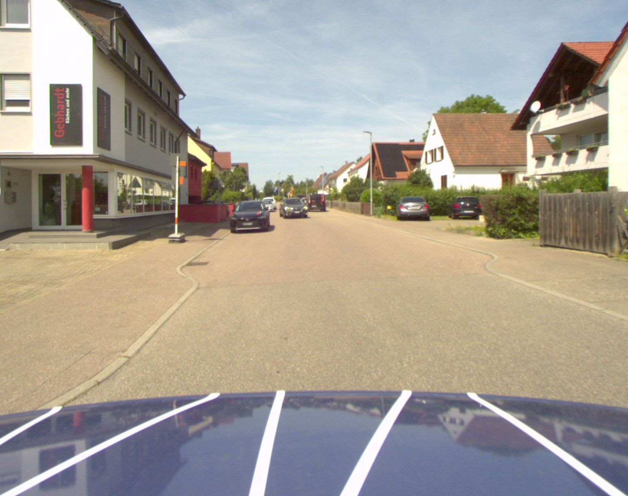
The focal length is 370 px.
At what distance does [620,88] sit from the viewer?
981cm

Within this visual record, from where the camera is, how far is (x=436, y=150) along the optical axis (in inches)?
1400

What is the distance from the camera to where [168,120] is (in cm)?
2118

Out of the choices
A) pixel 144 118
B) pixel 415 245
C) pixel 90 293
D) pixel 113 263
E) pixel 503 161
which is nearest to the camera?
pixel 90 293

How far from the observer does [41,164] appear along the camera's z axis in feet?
37.4

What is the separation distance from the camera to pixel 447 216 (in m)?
27.8

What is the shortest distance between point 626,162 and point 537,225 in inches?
107

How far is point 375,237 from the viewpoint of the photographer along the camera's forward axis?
15472mm

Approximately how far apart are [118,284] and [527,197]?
1207 centimetres

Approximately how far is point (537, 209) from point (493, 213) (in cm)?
121

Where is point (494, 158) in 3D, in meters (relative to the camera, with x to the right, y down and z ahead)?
(15.22, -7.83, 32.76)

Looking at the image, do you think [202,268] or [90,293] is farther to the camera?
[202,268]

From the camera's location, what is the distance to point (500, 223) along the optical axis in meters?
11.9

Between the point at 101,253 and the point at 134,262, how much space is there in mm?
1718

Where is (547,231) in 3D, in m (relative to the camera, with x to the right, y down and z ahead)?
(5.90, -0.49, 10.13)

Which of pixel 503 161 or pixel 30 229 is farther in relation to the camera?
pixel 503 161

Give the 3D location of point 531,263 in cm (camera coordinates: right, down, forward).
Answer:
(478, 28, 889)

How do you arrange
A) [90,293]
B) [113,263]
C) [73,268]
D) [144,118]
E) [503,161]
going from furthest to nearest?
[503,161] > [144,118] > [113,263] > [73,268] > [90,293]

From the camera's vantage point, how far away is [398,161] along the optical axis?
52240 millimetres

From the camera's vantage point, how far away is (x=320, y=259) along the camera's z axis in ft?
33.7

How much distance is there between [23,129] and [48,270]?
19.4 feet

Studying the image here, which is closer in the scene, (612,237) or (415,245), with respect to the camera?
(612,237)

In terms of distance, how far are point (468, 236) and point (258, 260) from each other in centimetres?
809
